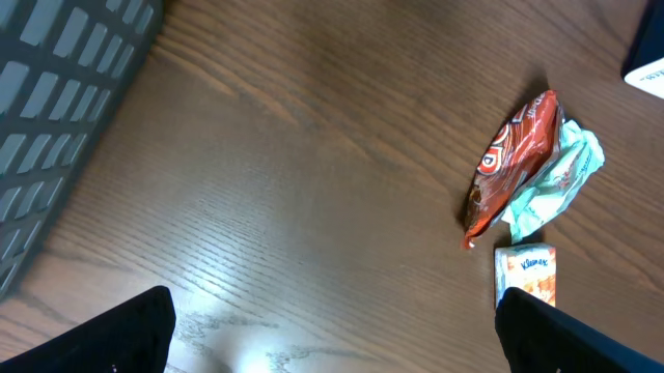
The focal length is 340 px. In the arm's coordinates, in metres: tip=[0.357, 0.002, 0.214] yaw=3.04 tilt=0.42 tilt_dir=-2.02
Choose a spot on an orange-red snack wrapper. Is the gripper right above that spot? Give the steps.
Orange-red snack wrapper: pixel (524, 148)
Spot straight below the gripper: (297, 207)
Offset right in the image ~ 0.207 m
Offset up in the image ~ 0.057 m
Image right, in the arm's axes = (cos(yaw), sin(yaw)) = (cos(3.04), sin(3.04)) = (-0.995, 0.101)
Image up, in the arm's axes = (-sin(yaw), cos(yaw)) = (-0.101, -0.995)
Move = offset right * image right + offset up * image up = 0.207 * (-0.995, 0.101) + 0.057 * (-0.101, -0.995) = (-0.212, -0.036) m
Target = tip + move = (0.357, 0.002) + (-0.212, -0.036) = (0.145, -0.034) m
Length of the move = sqrt((-0.212)**2 + (-0.036)**2) = 0.215 m
Lined up (within 0.02 m)? 0.215 >= 0.02, so no
